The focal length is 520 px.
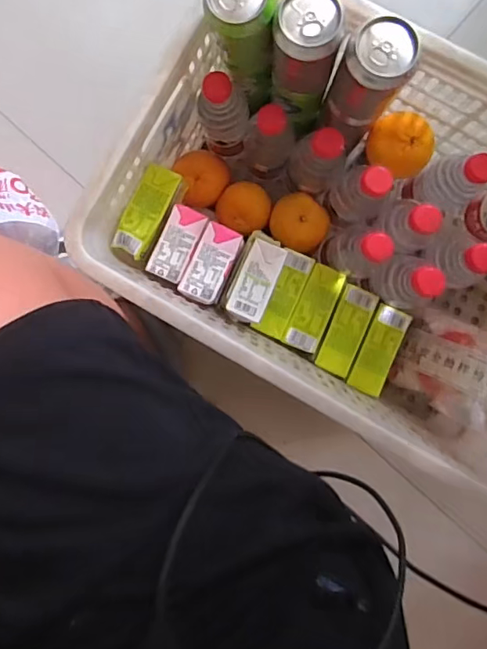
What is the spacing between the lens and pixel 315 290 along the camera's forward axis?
638mm

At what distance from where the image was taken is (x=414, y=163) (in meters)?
0.59

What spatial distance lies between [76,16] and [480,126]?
64.6 centimetres

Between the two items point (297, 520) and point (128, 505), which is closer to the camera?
point (128, 505)

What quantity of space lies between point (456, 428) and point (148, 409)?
0.49 m

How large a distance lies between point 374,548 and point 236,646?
16.1 cm

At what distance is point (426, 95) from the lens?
548 mm

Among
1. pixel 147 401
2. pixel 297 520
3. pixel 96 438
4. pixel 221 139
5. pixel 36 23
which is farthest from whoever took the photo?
pixel 36 23

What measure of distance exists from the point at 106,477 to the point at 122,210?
0.33 metres

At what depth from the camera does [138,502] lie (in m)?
0.33

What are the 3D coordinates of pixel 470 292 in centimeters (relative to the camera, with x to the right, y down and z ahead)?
(32.8, -5.2, 76.6)

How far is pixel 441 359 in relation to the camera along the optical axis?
0.68 m

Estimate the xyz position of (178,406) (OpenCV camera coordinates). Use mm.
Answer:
(-45, 53, 377)

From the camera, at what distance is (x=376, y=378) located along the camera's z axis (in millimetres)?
641

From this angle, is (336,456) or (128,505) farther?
(336,456)

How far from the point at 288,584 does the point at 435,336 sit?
16.39 inches

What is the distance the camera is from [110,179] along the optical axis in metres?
0.49

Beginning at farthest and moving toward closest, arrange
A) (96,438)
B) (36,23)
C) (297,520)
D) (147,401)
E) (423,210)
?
(36,23) > (423,210) > (297,520) > (147,401) > (96,438)

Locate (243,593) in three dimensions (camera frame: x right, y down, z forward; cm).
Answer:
(0.0, 16.1, 35.6)

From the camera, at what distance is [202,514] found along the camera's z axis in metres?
0.35

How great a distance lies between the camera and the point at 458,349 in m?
0.67

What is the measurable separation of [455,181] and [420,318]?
0.611 feet

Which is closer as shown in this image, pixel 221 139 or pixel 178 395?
pixel 178 395
